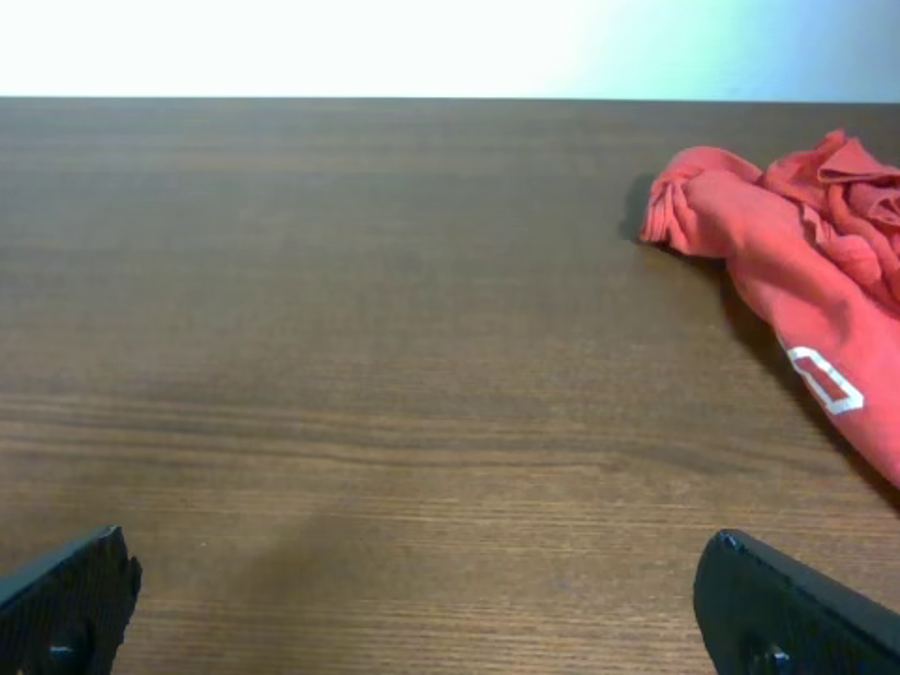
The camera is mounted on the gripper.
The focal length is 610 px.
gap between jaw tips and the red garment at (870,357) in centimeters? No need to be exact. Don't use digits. Twenty-eight centimetres
